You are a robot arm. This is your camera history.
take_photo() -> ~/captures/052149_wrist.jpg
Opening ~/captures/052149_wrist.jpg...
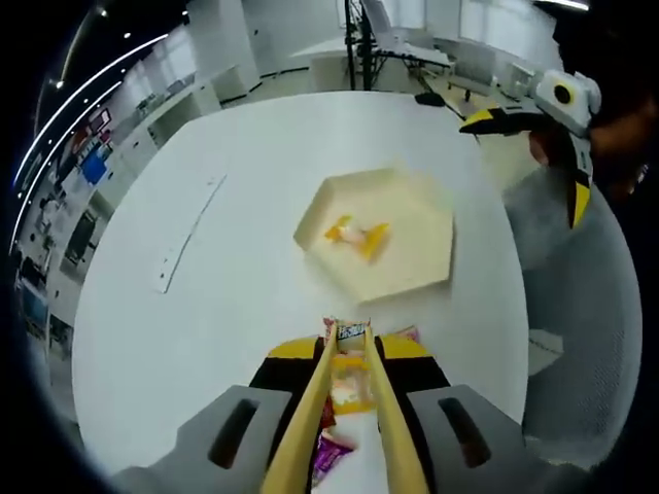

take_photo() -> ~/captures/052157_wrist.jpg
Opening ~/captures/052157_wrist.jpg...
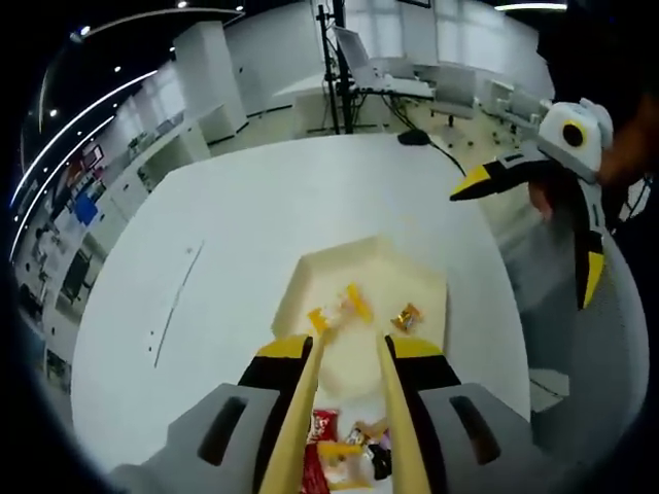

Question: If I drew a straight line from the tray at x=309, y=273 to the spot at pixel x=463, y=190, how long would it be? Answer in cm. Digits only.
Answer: 22

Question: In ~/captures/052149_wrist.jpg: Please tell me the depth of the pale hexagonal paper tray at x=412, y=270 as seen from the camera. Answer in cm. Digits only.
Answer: 26

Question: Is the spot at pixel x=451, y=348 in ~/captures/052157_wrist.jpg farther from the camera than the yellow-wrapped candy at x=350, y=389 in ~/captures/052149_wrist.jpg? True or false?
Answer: True

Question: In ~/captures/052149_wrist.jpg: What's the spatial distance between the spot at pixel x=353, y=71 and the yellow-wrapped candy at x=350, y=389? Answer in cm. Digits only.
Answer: 193

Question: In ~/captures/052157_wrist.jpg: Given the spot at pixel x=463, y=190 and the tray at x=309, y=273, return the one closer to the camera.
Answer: spot at pixel x=463, y=190

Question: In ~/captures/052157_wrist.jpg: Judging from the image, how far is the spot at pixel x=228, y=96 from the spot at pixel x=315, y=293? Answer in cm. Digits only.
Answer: 424

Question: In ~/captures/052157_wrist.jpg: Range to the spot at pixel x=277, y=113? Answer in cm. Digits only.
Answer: 373

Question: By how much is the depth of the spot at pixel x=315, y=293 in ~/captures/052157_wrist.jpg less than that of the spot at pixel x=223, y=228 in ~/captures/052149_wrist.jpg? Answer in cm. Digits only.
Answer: 5

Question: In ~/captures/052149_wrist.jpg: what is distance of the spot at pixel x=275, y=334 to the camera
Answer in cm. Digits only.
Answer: 24

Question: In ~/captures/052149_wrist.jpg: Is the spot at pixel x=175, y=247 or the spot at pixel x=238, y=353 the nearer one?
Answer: spot at pixel x=238, y=353

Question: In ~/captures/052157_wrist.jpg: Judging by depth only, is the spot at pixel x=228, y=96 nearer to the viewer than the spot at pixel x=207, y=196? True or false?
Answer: False

